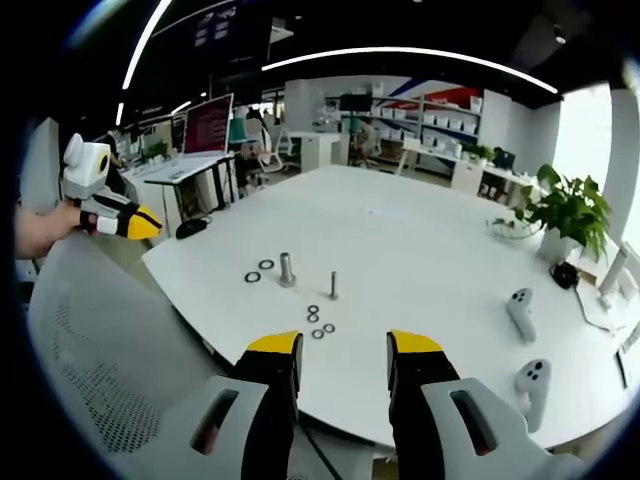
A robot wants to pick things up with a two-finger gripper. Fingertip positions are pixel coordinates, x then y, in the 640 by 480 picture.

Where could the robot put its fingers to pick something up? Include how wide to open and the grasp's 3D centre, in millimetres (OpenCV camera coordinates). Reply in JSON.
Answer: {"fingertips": [[274, 271], [299, 266]], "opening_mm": 47, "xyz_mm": [-90, 51, 382]}

